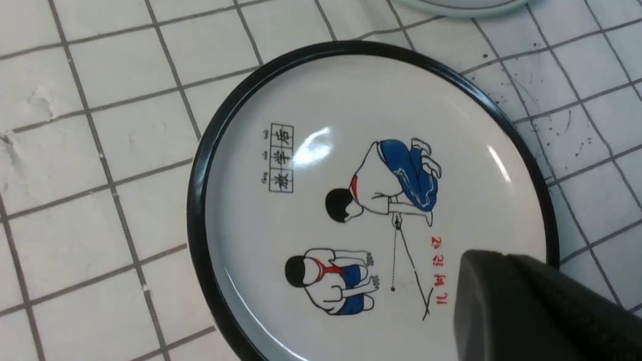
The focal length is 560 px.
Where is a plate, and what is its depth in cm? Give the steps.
Location: (366, 173)
Edge pixels: (187, 201), (550, 201)
Apparent span = 550 − 187 = 363 px
Real span ≈ 18.7 cm
Depth = focal length × real span / apparent span = 560 × 18.7 / 363 = 28.8 cm
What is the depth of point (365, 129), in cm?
30.0
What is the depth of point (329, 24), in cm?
32.7
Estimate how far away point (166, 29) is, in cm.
30.4
